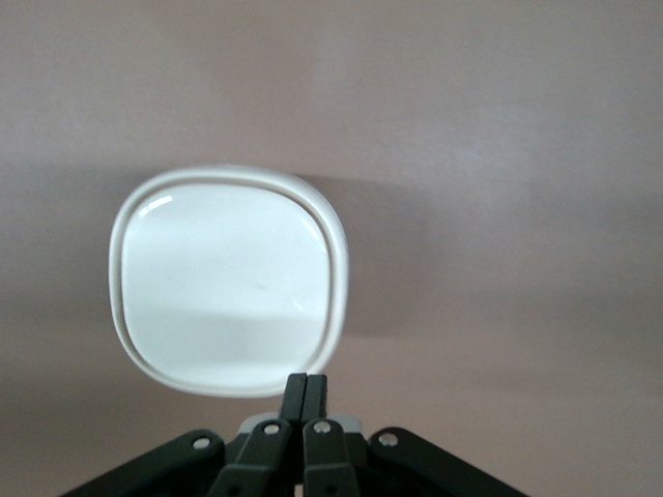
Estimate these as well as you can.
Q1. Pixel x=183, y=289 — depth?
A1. approximately 0.222 meters

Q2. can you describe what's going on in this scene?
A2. a white, rounded-square dish or lid with a raised rim sits on a plain, slightly shiny brownish-grey surface. a black gripper reaches in from the bottom edge, with its tips right by the rim. nothing else is on the surface.

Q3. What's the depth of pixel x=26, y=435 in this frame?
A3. approximately 0.393 meters

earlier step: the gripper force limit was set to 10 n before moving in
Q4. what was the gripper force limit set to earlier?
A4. 10 n

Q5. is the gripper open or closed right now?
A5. closed, tips together

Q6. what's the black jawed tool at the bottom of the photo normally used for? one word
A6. gripping

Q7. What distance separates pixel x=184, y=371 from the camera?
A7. approximately 0.236 meters

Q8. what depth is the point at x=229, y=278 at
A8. approximately 0.221 meters

